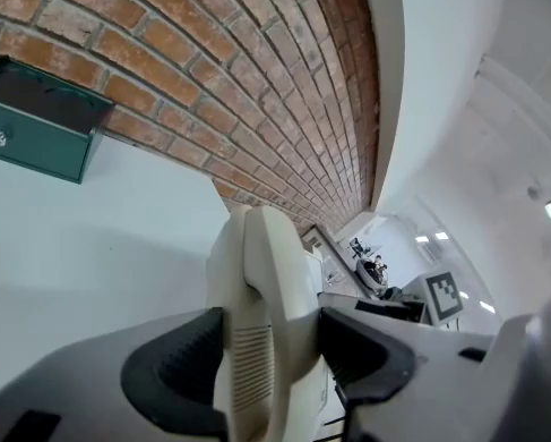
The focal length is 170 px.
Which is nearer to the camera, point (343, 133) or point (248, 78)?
point (248, 78)

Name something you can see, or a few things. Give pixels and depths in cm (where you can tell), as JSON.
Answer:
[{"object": "green box", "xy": [18, 128]}, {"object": "handset", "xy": [256, 321], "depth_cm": 9.8}]

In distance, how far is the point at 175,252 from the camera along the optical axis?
0.231 metres

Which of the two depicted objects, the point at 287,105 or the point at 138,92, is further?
the point at 287,105

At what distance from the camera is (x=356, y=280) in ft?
4.284

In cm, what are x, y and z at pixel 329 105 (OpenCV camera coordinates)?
(19.5, -41.3, 53.6)

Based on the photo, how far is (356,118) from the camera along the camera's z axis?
0.670 m

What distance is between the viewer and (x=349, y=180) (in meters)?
1.203

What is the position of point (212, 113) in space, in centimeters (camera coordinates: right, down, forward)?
(-15.0, -25.7, 35.8)

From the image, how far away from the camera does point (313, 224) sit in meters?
1.538

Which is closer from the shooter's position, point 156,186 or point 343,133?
point 156,186

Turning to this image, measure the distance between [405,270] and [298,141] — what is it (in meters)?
7.991

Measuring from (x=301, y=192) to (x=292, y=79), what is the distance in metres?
0.585

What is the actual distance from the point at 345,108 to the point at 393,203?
2.440 meters

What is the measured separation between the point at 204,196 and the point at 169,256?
214mm

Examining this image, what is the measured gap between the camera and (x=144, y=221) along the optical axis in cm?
21.8

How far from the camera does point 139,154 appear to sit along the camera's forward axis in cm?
30.0

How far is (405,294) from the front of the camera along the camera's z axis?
0.184 meters
